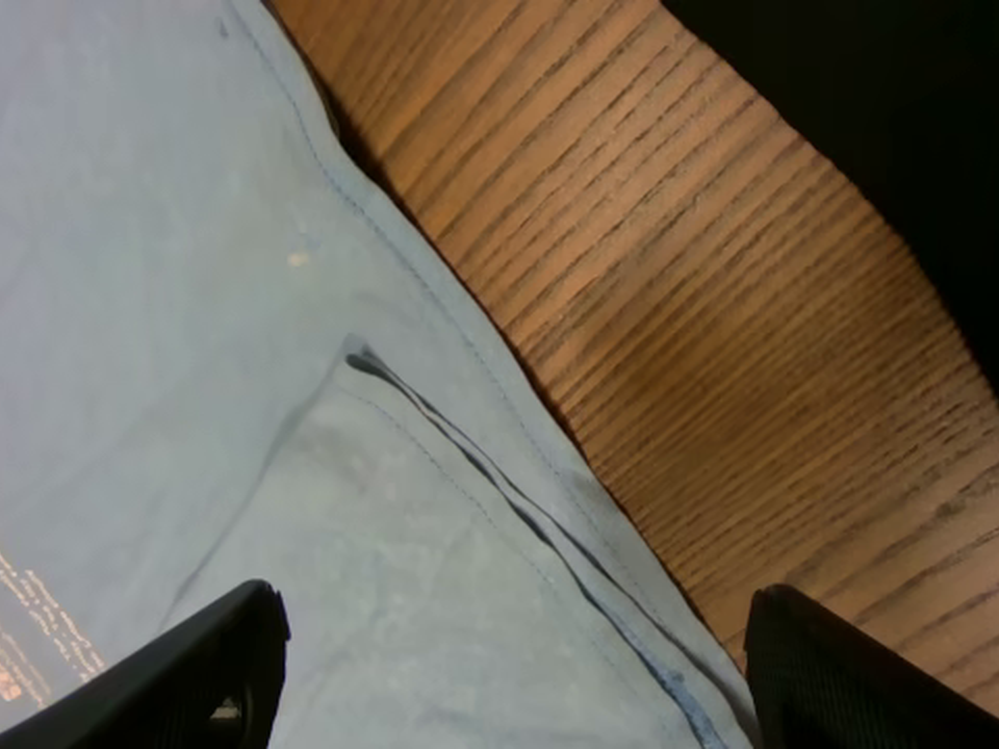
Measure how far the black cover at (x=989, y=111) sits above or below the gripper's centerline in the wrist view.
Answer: 0.063 meters up.
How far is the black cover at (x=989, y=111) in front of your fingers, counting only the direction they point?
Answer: 0.078 meters.
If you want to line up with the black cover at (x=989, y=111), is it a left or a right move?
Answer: Right.
